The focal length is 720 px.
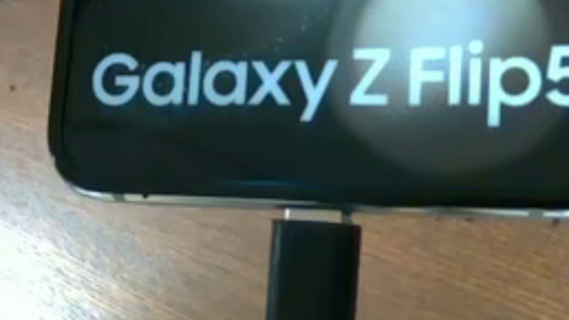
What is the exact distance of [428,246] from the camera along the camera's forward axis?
0.29 metres

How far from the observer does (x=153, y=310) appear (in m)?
0.34

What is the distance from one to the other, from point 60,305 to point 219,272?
0.09 m

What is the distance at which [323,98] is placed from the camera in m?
0.08

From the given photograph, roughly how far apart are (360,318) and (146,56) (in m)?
0.24

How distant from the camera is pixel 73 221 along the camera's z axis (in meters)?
0.36

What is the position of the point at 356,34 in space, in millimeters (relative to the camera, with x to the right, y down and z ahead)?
(8, -14, 78)

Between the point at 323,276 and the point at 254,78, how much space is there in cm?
2.5

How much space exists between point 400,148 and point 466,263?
22.7 cm

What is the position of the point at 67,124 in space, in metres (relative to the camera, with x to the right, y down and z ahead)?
(-0.025, -0.004, 0.084)

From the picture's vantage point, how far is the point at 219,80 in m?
0.08

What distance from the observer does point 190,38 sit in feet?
0.27

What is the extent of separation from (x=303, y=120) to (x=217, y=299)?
0.26 metres

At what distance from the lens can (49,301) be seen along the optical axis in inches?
14.00

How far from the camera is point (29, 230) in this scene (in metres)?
0.36

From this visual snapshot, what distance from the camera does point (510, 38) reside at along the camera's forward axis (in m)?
0.07

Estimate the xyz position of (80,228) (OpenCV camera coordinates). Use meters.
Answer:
(-0.100, 0.034, 0.355)
